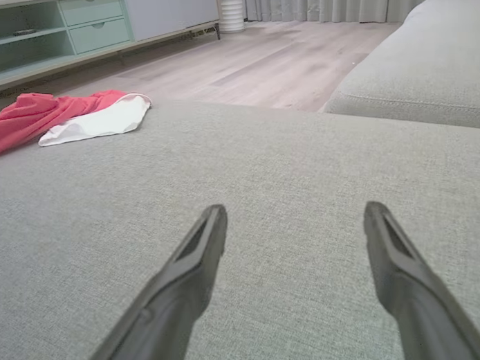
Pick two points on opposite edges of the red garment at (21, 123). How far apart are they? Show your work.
Physical span ≈ 5.2 cm
Edges: (13, 103), (29, 140)
Span in pixels = √((29 − 13)² + (140 − 103)²) = 40 px
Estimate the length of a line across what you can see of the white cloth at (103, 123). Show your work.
Physical span ≈ 14.1 cm
Edges: (55, 144), (150, 103)
Span in pixels = √((150 − 55)² + (144 − 103)²) = 103 px
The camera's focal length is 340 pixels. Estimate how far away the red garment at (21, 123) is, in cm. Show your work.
Depth = focal length × physical span / span in pixels = 340 × 5.2 / 40 = 44.2 cm
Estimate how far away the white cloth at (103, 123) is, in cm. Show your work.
Depth = focal length × physical span / span in pixels = 340 × 14.1 / 103 = 46.5 cm
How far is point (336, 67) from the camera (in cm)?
212.6
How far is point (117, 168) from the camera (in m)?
0.346
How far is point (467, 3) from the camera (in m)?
1.504
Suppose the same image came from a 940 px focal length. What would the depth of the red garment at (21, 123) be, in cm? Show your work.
Depth = focal length × physical span / span in pixels = 940 × 5.2 / 40 = 122.2 cm
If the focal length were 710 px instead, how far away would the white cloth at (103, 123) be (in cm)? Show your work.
Depth = focal length × physical span / span in pixels = 710 × 14.1 / 103 = 97.2 cm
